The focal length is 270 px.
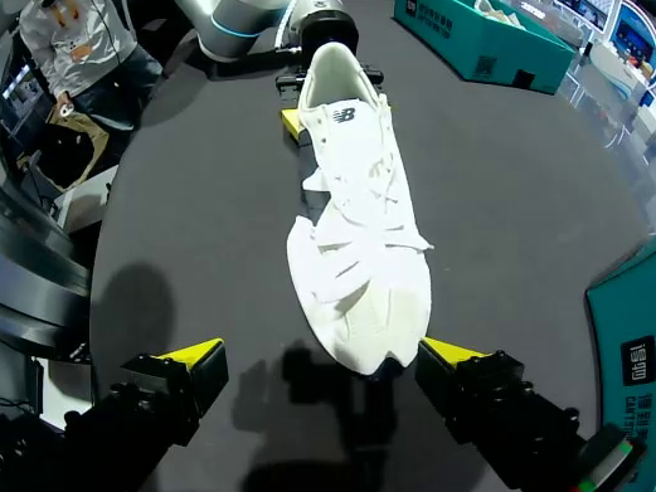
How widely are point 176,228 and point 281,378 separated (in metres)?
0.198

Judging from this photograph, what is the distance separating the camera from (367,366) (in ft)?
0.521

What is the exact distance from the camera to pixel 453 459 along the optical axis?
16.2cm

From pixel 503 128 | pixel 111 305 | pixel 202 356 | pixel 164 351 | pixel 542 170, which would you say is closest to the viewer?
pixel 202 356

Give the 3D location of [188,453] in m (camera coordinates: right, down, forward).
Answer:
(-0.133, 0.200, 0.171)

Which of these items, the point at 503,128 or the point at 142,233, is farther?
the point at 503,128

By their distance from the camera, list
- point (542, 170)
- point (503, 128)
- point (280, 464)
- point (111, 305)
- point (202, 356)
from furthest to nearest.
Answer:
1. point (503, 128)
2. point (542, 170)
3. point (111, 305)
4. point (280, 464)
5. point (202, 356)

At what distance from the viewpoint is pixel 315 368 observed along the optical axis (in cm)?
20.8

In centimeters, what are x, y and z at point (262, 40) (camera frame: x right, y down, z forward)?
(-14.7, -47.3, 46.7)

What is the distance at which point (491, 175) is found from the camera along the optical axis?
0.281m

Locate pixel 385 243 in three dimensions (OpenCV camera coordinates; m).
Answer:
(0.037, -0.002, 0.168)

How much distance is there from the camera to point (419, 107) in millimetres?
335

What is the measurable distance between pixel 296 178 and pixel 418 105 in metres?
0.220

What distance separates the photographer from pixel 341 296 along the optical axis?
0.520 ft

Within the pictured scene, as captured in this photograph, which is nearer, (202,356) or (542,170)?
(202,356)

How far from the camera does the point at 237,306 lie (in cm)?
23.2

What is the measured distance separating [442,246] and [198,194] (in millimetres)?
277

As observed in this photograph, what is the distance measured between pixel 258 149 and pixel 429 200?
0.694ft

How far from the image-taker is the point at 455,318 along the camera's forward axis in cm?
21.7

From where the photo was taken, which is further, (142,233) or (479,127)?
(479,127)

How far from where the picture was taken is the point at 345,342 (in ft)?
0.546

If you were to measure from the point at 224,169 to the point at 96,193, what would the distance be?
27.09 inches

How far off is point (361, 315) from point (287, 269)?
4.12 inches
